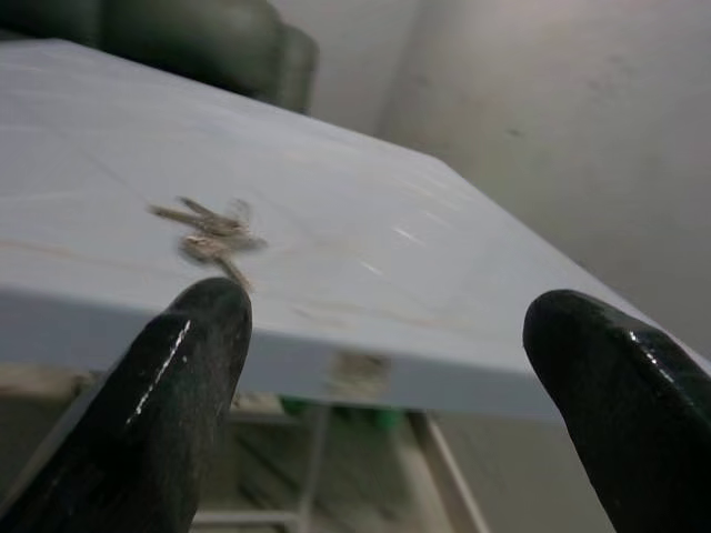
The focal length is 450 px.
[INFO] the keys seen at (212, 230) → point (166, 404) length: 23.4 cm
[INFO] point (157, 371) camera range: 6.3 cm
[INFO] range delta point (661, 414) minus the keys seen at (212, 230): -21.8 cm
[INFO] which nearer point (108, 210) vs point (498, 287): point (108, 210)
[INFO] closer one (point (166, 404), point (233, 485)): point (166, 404)
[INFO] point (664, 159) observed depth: 76.8 cm
